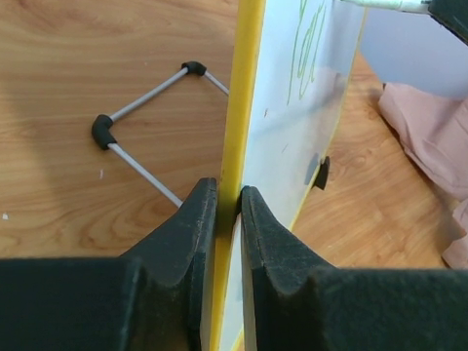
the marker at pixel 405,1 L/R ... right
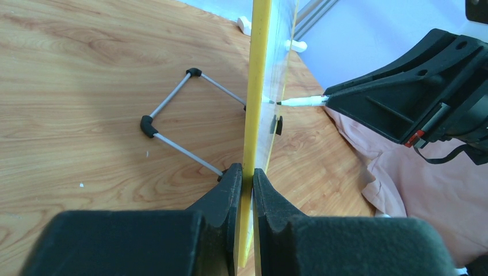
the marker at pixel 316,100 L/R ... right
